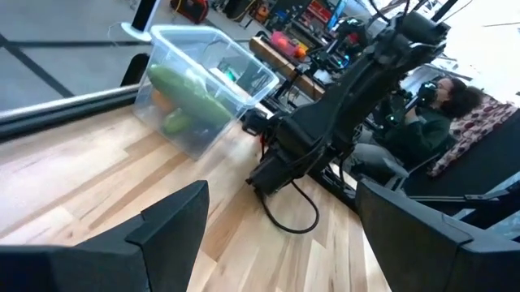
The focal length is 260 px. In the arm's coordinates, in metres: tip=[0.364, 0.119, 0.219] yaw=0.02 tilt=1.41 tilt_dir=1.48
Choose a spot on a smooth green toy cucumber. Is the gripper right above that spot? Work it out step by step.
Smooth green toy cucumber: pixel (190, 97)
Spot straight below the gripper: below the image
Error right in the image ≈ -0.063 m
Error up in the image ≈ 0.298 m
Image right, in the arm's axes = (cos(yaw), sin(yaw)) = (cos(0.02), sin(0.02)) = (1.000, 0.020)
Image up, in the arm's axes = (-sin(yaw), cos(yaw)) = (-0.020, 1.000)
Move = error right * image right + error up * image up = -0.063 * (1.000, 0.020) + 0.298 * (-0.020, 1.000) = (-0.069, 0.297) m
Target = tip + move = (0.364, 0.119) + (-0.069, 0.297) = (0.295, 0.416) m
Distance to move = sqrt((-0.069)^2 + 0.297^2) = 0.305 m
Lined up (within 0.02 m)? 0.305 >= 0.02, so no
